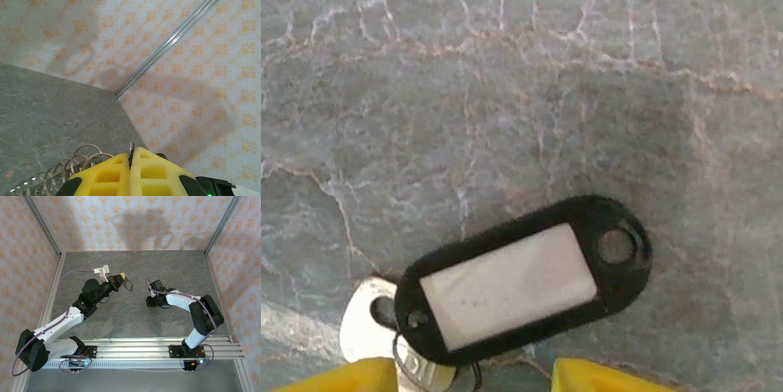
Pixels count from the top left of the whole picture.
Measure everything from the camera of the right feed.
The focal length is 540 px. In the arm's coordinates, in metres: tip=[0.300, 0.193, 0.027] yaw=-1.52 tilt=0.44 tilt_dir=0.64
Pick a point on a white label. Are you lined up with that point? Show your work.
White label: at (514, 284)
Where the gripper would land: (486, 366)
Error right in the picture ≈ 0.005 m
Error up in the picture ≈ 0.016 m
Picture right, in the arm's axes = (cos(yaw), sin(yaw)) = (cos(-1.52), sin(-1.52)) = (0.051, -0.999)
Picture up, in the arm's axes = (-sin(yaw), cos(yaw)) = (0.999, 0.051)
Move = error right × picture right + error up × picture up = 0.005 × (0.051, -0.999) + 0.016 × (0.999, 0.051) = (0.016, -0.004) m
New position = tip + move = (0.300, 0.193) + (0.016, -0.004) = (0.316, 0.189) m
Length of the move = √(0.016² + (-0.004)²) = 0.016 m
Lined up (within 0.02 m)? 0.016 < 0.02, so yes
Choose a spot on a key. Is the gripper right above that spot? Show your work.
Key: at (366, 327)
Where the gripper would land: (486, 366)
Error right in the picture ≈ -0.025 m
Error up in the picture ≈ 0.004 m
Picture right, in the arm's axes = (cos(yaw), sin(yaw)) = (cos(-1.52), sin(-1.52)) = (0.051, -0.999)
Picture up, in the arm's axes = (-sin(yaw), cos(yaw)) = (0.999, 0.051)
Move = error right × picture right + error up × picture up = -0.025 × (0.051, -0.999) + 0.004 × (0.999, 0.051) = (0.003, 0.025) m
New position = tip + move = (0.300, 0.193) + (0.003, 0.025) = (0.303, 0.218) m
Length of the move = √(0.003² + 0.025²) = 0.025 m
Lined up (within 0.02 m)? 0.025 ≥ 0.02, so no
